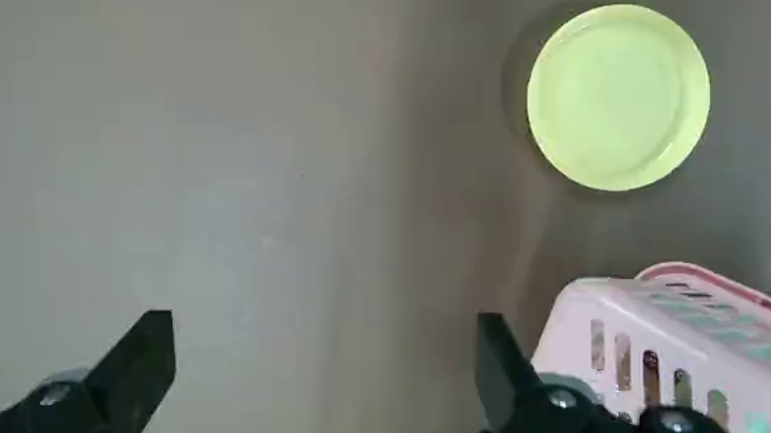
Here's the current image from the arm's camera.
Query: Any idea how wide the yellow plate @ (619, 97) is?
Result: about 0.188 m
